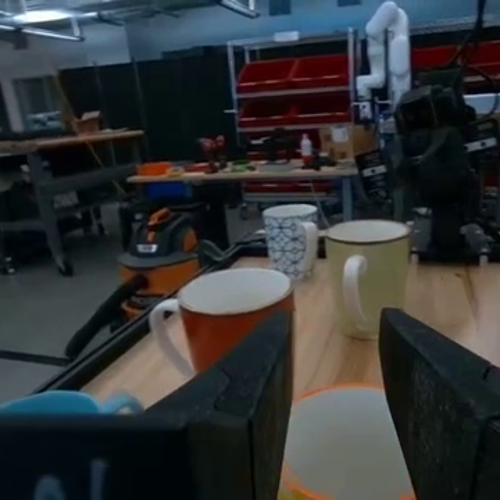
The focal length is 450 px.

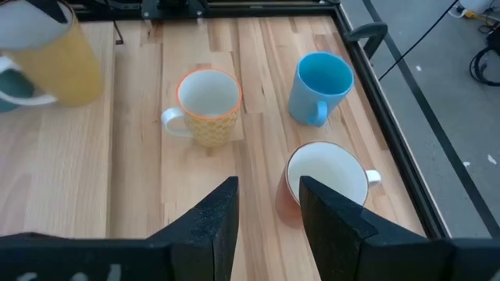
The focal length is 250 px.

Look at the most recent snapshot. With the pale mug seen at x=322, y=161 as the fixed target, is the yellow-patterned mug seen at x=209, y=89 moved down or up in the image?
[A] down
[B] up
A
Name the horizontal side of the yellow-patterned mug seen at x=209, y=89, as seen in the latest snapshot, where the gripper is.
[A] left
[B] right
B
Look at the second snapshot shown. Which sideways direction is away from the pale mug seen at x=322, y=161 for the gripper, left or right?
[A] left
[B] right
A
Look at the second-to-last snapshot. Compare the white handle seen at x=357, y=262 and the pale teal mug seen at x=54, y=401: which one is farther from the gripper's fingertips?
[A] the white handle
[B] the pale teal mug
A
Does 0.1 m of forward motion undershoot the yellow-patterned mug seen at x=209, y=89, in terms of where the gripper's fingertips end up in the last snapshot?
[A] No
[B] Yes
B
